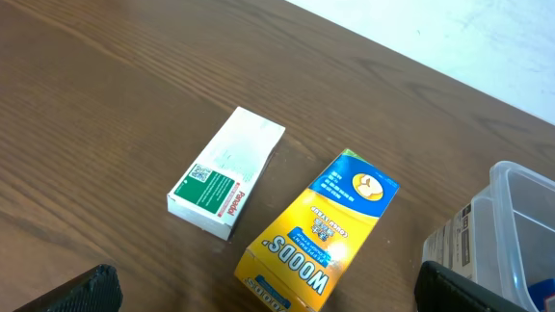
Which half of the photo should I crop off to keep the part of the container near column 512, row 221, right or left?
[1] left [2] right
[1]

Which of the image's two halves, left or right, should you print if you want the part of the container near column 512, row 221 in the print?
[1] left [2] right
[2]

